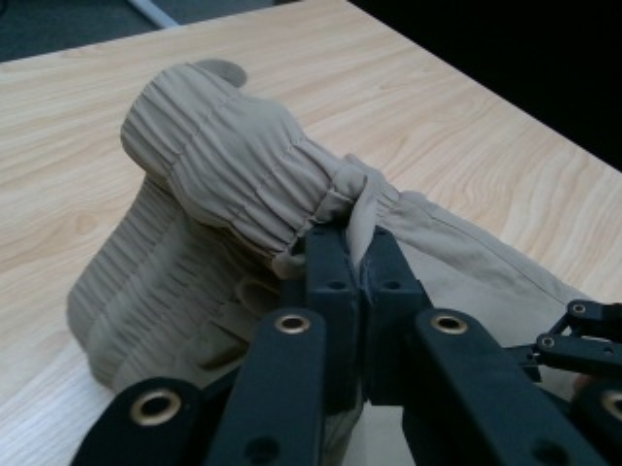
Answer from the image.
Operator: Estimate depth: the surface at (47, 167). Tell me briefly.
Robot: Its depth is about 26.6 cm.
Operator: Need to know how much deeper the surface at (224, 43) is than the surface at (263, 187). Tell me briefly.
Robot: Around 29.8 cm deeper.
Operator: Kindly provide the distance between the gathered elastic waistband seen at (224, 164) and the surface at (103, 26). Tell me briefly.
Robot: roughly 175.7 cm
